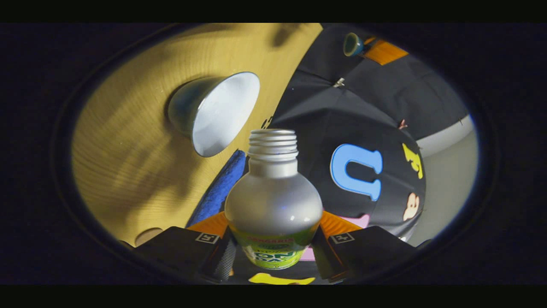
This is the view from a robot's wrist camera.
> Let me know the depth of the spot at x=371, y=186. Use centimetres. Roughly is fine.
about 49 cm
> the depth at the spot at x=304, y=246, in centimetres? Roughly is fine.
about 9 cm
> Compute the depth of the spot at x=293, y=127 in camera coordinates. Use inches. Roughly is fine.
about 23 in
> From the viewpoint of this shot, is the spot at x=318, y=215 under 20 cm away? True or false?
true
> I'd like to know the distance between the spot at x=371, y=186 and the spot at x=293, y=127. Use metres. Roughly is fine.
about 0.48 m
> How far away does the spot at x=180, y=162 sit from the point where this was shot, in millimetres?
about 130 mm
